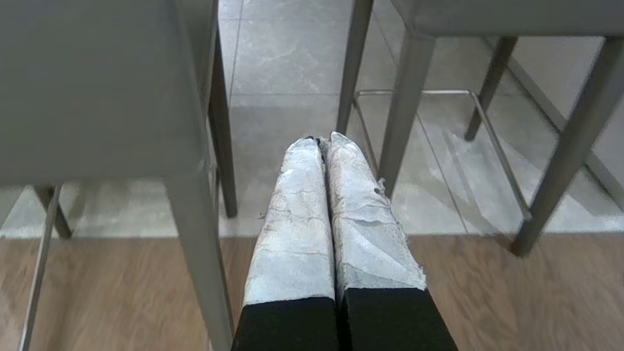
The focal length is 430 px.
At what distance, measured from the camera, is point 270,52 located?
1616 millimetres

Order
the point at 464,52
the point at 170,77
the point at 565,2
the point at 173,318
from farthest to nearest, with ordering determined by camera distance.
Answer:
1. the point at 464,52
2. the point at 173,318
3. the point at 565,2
4. the point at 170,77

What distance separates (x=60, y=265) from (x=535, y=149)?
126.6 cm

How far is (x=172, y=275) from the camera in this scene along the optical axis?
2.957 feet

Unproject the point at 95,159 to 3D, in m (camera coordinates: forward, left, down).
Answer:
(0.354, 0.183, -0.013)

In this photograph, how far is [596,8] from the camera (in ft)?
1.996

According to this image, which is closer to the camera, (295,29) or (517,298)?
(517,298)

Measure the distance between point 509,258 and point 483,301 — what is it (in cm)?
14.1

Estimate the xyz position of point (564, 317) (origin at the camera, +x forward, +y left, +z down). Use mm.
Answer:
(893, -501, 283)

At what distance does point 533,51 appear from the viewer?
1.370 m

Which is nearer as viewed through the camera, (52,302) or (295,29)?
(52,302)

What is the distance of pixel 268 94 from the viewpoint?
1.410 meters

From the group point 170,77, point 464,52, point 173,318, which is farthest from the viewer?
point 464,52

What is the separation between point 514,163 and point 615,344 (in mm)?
517

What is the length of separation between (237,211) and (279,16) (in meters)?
1.118

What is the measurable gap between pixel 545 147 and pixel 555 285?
19.30 inches

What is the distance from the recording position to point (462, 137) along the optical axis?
129.8cm

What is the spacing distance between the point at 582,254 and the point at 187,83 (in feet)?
3.317

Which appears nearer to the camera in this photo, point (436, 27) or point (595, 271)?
point (436, 27)

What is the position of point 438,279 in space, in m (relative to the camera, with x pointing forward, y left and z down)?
(0.941, -0.268, 0.221)

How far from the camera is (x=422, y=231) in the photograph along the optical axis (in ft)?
3.396

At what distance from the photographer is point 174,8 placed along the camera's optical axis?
28.7cm

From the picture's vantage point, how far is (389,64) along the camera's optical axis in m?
1.608
